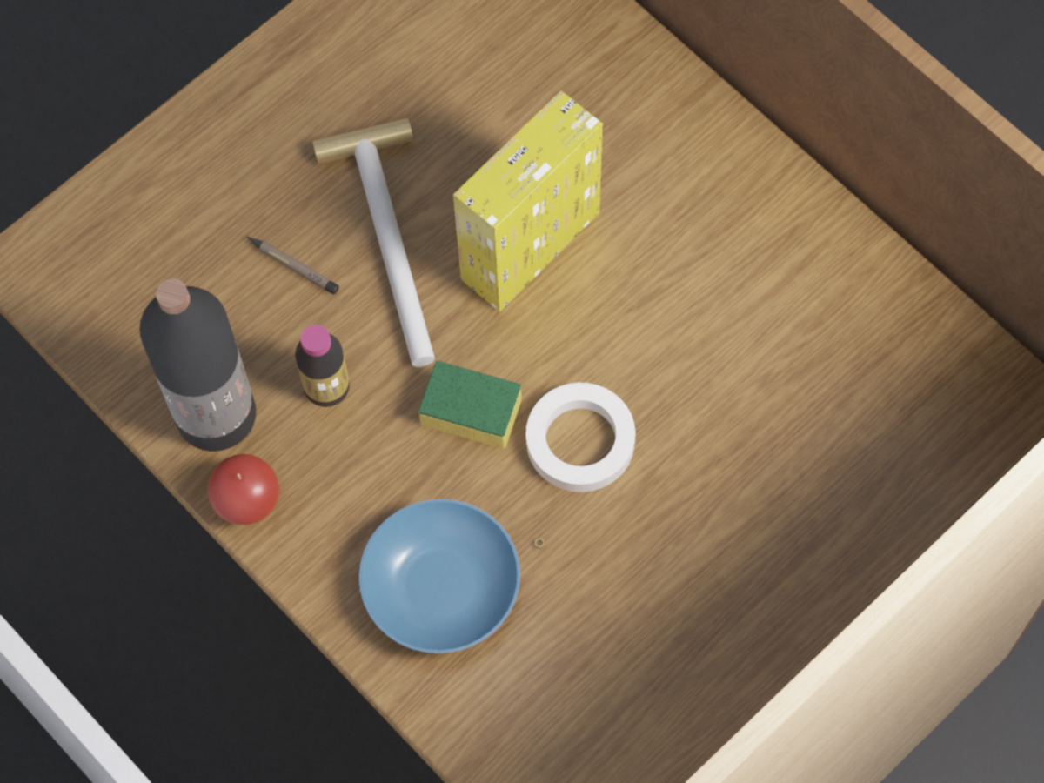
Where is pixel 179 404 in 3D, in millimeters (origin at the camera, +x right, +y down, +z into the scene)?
(-351, 14, 2416)

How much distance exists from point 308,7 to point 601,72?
35.1cm

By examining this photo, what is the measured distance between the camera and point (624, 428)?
2.507 meters

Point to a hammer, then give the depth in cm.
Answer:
[384, 221], 260.2 cm

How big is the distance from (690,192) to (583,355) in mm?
232

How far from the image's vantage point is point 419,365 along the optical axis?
255.9cm

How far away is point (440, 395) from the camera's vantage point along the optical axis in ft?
8.222

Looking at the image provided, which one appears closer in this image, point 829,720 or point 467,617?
point 829,720

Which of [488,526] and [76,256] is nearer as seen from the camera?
[488,526]

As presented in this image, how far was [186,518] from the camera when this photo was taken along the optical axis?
339.3 centimetres

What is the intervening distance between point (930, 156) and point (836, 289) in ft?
0.680

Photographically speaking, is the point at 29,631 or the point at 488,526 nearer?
the point at 488,526

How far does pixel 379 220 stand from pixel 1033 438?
29.42 inches

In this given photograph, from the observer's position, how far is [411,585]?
2.465m

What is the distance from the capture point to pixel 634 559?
2.476 meters

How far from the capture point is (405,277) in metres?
2.578

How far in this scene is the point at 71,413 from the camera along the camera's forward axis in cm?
345.8

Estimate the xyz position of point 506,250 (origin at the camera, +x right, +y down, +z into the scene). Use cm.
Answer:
(-1.6, -14.8, 246.8)
